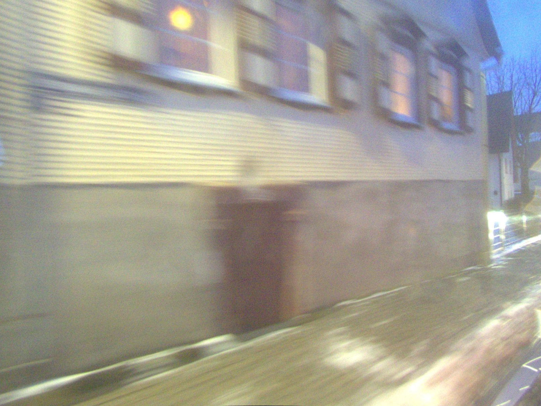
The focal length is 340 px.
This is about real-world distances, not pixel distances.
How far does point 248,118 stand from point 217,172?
0.73m

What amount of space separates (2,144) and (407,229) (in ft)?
17.6

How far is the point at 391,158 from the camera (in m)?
5.39

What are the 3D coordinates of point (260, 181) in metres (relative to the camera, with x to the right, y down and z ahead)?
(-0.11, -0.23, 3.80)

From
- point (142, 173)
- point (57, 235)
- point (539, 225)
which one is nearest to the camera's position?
point (57, 235)

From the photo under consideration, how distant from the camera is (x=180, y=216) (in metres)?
3.24

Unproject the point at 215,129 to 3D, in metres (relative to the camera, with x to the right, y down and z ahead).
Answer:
(-0.58, -0.74, 3.51)

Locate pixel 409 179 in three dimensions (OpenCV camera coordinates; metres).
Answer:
(2.33, -0.37, 5.68)

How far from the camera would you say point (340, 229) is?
4620 mm

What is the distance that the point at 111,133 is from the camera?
9.50 ft

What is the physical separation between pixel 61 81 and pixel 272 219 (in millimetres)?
2498

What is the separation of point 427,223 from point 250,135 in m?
3.90

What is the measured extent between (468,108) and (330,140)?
4.08 metres

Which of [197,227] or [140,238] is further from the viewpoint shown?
[197,227]

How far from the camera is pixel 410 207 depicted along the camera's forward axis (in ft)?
18.6

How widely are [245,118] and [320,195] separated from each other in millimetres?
1396

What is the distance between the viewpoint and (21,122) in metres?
2.52

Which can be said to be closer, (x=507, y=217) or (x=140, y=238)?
(x=140, y=238)

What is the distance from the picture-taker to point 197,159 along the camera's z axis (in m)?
3.39

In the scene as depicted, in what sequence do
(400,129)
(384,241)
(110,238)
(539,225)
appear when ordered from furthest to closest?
(539,225), (400,129), (384,241), (110,238)

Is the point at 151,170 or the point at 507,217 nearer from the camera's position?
the point at 151,170

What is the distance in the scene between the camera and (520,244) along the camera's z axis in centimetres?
1004

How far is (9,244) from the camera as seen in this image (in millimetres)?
2403
